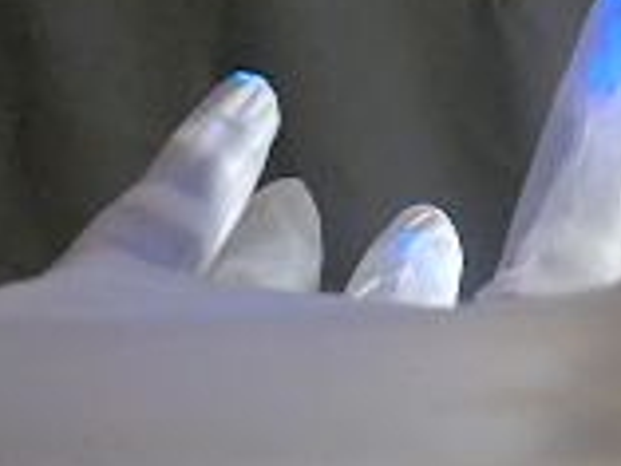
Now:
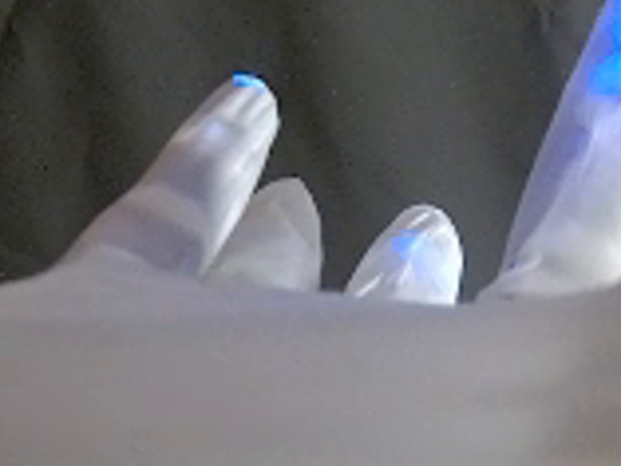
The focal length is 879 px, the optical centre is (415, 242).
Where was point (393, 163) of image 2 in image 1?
[340, 147]
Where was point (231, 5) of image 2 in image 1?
out of view
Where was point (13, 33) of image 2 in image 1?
out of view
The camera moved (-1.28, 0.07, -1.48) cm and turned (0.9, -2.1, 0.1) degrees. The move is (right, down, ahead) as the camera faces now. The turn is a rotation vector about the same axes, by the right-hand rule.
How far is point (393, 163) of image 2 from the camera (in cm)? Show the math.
Match in image 1: (340, 147)
Lens distortion: small, but non-square pixels can throw off triangulation
Estimated depth ≈ 57.5 cm
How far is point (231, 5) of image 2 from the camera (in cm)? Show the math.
Match in image 1: out of view, so can't triangulate
Estimated depth ≈ 52.1 cm
